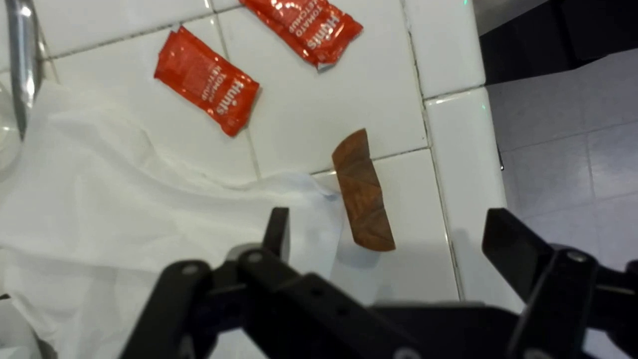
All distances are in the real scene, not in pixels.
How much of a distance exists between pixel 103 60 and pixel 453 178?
0.243 meters

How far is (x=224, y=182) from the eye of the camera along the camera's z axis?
0.244 meters

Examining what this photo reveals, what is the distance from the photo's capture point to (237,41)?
236mm

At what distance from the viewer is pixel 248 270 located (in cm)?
10.9

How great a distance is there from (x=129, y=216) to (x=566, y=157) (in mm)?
1319

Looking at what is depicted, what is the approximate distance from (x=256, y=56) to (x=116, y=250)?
149 millimetres

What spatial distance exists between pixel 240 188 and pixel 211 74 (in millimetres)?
75

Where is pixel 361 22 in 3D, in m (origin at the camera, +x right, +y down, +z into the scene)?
(0.026, -0.099, 0.229)

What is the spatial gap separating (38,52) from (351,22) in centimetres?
20.5

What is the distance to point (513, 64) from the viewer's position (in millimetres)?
618

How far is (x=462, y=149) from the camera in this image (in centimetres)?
23.8

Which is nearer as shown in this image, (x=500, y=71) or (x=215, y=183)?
(x=215, y=183)

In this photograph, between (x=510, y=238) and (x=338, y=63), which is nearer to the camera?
(x=510, y=238)

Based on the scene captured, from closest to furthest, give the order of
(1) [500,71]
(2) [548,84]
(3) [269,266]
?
(3) [269,266], (1) [500,71], (2) [548,84]

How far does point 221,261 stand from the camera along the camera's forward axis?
0.237 metres

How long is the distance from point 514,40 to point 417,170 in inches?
19.06

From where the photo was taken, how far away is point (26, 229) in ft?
0.713

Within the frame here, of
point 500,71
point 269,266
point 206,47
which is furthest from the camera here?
point 500,71

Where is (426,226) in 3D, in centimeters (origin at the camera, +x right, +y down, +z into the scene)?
(7.2, 3.1, 24.8)

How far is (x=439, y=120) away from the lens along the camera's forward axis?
0.236 meters

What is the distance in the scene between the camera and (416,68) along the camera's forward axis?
0.764 feet

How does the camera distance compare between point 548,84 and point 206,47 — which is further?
point 548,84

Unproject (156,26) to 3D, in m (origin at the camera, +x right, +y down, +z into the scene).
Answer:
(-0.106, -0.100, 0.236)
